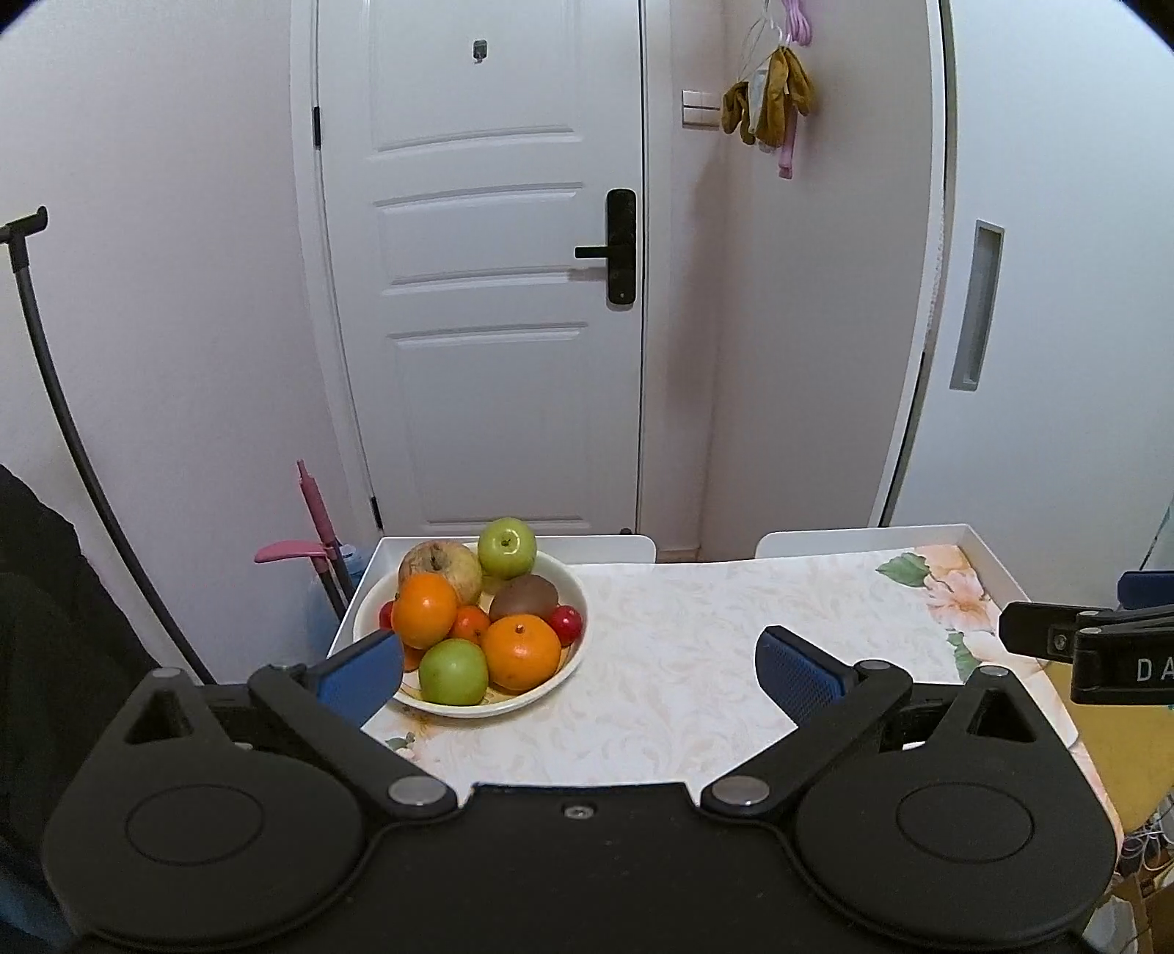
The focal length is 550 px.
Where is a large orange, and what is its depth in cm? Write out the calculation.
Pixel: (519, 647)
Opposite edges: (512, 615), (532, 688)
Apparent span = √((532 - 512)² + (688 - 615)²) = 76 px
True span ≈ 5.6 cm
Distance = focal length × true span / apparent span = 550 × 5.6 / 76 = 40.5 cm
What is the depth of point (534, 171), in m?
1.060
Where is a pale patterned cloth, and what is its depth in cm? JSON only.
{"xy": [662, 700], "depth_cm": 40.3}
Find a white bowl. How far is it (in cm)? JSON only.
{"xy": [495, 704], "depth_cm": 36.2}
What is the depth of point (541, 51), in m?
0.900
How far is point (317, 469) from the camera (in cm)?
128.1
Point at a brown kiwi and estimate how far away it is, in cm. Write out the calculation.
Pixel: (532, 594)
Opposite edges: (493, 598), (558, 596)
Apparent span = √((558 - 493)² + (598 - 596)²) = 65 px
True span ≈ 5.4 cm
Distance = focal length × true span / apparent span = 550 × 5.4 / 65 = 45.7 cm
